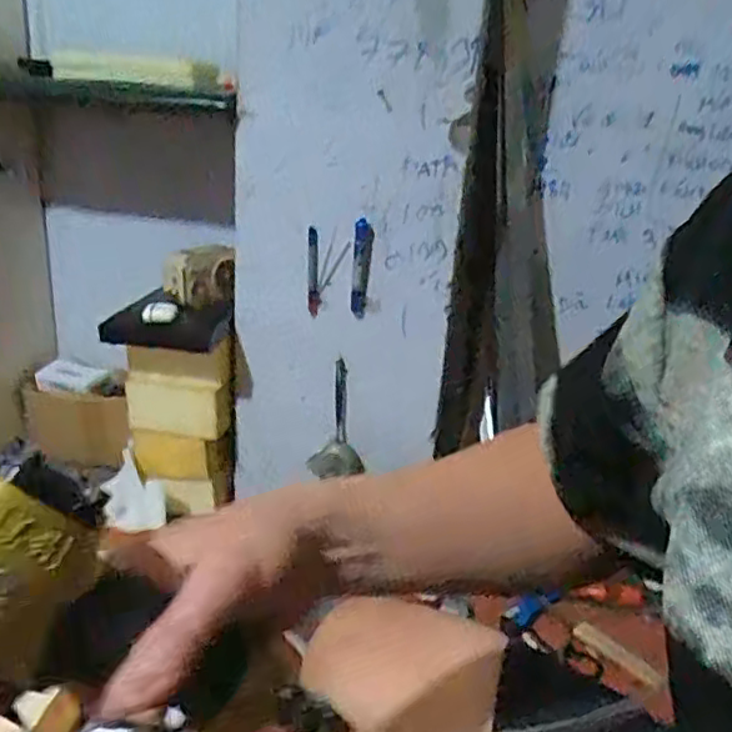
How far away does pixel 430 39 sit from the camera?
1.077 meters

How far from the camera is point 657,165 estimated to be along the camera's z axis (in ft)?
4.090

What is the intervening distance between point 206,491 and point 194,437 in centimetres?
9.3

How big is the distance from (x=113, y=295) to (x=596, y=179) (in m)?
0.953

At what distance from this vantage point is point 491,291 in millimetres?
1288

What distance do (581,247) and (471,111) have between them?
1.119 feet

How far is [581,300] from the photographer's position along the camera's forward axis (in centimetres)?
128.5

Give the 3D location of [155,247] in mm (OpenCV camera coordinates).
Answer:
(-420, -235, 1452)

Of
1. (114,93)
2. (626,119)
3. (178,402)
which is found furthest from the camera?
(626,119)

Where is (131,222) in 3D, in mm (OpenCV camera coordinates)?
(-427, -261, 1327)

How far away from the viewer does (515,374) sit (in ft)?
4.019

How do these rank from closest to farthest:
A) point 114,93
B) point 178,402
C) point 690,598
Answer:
1. point 690,598
2. point 114,93
3. point 178,402

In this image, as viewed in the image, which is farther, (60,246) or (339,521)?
(60,246)

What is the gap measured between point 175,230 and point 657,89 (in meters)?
0.930

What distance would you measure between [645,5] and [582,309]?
1.701 ft

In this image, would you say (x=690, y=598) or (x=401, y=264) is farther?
(x=401, y=264)

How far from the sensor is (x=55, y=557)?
27.0 centimetres

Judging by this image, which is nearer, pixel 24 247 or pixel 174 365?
pixel 174 365

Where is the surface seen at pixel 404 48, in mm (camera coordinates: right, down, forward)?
(56, -469, 1073)

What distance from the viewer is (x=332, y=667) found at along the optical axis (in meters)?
0.550

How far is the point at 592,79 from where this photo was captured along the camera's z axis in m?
1.267

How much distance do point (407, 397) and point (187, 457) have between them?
0.359 m

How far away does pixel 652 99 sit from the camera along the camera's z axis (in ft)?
4.066
